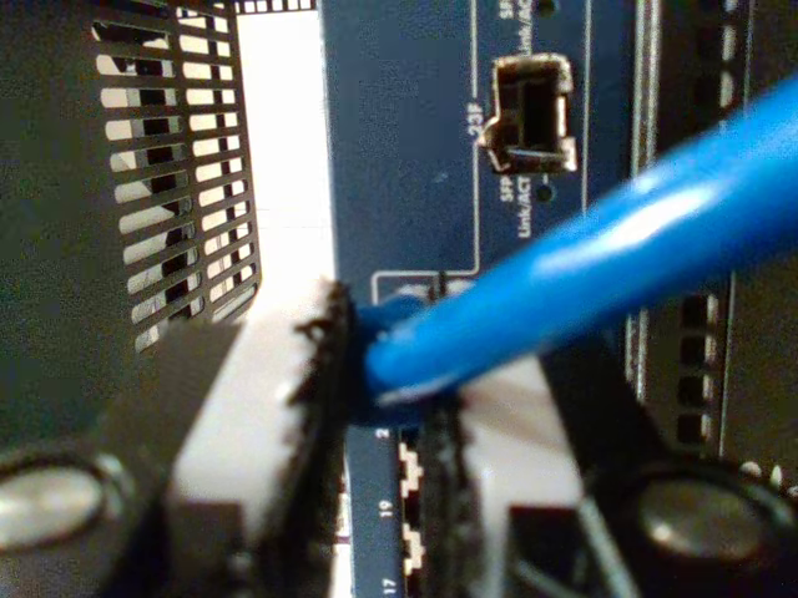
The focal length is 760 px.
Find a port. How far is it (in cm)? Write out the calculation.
Pixel: (525, 137)
Endpoints: (524, 56), (529, 173)
Apparent span = sqrt((529 - 524)^2 + (173 - 56)^2) = 117 px
Actual span: about 1.6 cm
Distance from the camera = focal length * actual span / apparent span = 760 * 1.6 / 117 = 10.4 cm
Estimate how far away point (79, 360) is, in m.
0.311
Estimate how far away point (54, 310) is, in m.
0.296
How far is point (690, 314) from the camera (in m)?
0.103
